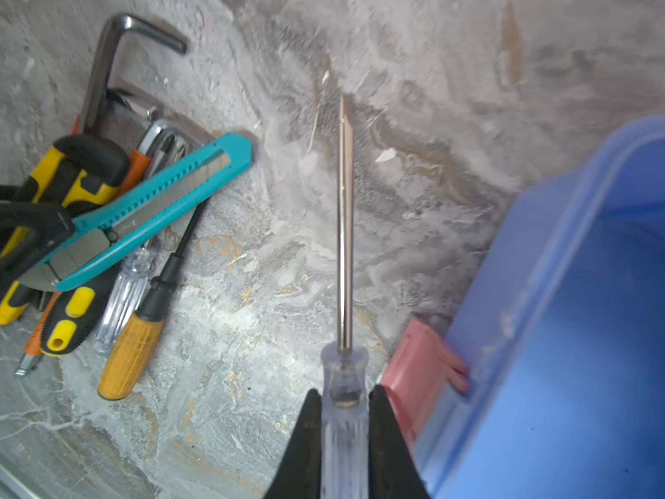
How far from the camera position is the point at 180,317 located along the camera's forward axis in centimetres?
19.9

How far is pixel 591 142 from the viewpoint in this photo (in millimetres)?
161

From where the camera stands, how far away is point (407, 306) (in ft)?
0.584

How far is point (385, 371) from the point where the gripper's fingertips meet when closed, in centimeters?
8.7

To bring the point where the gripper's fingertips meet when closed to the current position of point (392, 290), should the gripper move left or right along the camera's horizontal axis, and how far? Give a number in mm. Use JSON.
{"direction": "right", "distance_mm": 38}

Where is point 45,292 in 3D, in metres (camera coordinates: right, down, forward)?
(-0.201, 0.028, 0.199)

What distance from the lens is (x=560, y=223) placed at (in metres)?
0.099

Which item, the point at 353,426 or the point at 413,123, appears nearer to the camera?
the point at 353,426

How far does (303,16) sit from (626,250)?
9.43 inches

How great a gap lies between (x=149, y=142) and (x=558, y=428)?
0.311 m

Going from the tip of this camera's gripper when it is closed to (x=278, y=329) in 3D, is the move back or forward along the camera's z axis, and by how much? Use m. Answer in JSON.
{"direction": "forward", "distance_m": 0.094}

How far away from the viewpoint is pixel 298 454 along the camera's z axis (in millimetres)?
62

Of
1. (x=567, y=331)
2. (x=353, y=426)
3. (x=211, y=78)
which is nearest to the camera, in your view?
(x=353, y=426)

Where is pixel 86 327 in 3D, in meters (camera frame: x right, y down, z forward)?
(-0.167, 0.050, 0.193)

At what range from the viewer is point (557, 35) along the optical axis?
0.161m

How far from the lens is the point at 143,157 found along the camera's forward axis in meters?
0.190

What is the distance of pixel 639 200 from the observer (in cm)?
13.3

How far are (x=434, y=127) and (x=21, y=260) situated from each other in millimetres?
227

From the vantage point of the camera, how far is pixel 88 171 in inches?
6.80

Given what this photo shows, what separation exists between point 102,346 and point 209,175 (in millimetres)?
132

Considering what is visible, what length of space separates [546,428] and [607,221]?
12.1 centimetres

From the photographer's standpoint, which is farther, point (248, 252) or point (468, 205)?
point (248, 252)

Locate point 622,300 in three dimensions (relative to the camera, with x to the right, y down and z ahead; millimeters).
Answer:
(170, 27, 160)

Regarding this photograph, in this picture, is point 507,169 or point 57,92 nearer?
point 507,169

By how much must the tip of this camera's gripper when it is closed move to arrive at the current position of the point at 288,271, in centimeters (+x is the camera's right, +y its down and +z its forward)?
(-3.0, -3.5, 9.2)

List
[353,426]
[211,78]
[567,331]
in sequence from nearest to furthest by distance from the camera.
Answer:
[353,426]
[567,331]
[211,78]
